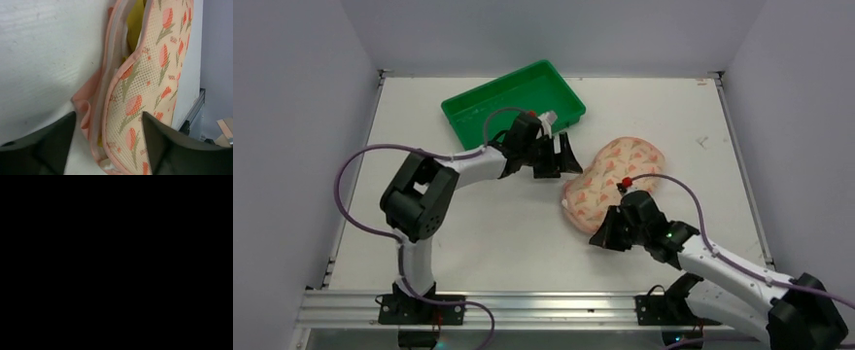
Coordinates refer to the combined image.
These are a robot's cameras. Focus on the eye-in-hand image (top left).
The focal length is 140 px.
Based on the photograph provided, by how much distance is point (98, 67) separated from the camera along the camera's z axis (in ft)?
0.64

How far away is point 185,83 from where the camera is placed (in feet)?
1.48

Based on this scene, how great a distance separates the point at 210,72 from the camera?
0.57m

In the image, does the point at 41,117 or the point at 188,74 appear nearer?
the point at 41,117

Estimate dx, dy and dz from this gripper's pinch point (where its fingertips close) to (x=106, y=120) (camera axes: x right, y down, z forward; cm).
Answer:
(-0.5, 0.8, 0.0)

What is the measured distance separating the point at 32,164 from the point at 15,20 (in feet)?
0.40

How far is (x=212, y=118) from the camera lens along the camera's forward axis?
0.68 meters

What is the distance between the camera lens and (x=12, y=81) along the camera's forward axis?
129mm

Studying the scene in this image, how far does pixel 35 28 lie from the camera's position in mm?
134

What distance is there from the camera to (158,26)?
17.4cm

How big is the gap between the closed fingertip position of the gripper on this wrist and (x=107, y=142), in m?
0.03

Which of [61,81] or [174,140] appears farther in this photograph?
[61,81]

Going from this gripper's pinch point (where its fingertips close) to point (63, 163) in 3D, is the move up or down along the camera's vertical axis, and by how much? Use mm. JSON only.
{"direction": "down", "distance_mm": 29}

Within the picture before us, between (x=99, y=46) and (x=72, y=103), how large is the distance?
82mm

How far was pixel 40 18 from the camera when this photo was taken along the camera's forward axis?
13.5cm

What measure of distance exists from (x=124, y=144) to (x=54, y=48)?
0.13 metres

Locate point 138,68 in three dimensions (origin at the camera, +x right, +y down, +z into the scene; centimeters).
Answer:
(2.3, -2.2, 16.3)

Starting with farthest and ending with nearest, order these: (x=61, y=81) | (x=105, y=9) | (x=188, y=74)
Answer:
(x=188, y=74)
(x=105, y=9)
(x=61, y=81)

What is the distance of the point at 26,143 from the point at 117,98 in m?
0.10

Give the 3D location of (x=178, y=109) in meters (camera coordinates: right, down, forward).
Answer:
(0.189, 0.066, 0.449)

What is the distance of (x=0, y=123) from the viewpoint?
0.423ft

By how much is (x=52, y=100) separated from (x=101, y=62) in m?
0.08

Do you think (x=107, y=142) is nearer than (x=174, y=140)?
No

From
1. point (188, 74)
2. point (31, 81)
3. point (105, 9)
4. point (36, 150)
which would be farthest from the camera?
point (188, 74)

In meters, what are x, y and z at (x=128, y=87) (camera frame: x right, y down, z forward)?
(0.011, -0.002, 0.158)

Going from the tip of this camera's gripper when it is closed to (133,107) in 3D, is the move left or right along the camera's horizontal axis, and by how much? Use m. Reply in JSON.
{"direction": "right", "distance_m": 0.026}

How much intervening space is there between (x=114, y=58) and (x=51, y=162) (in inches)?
5.33
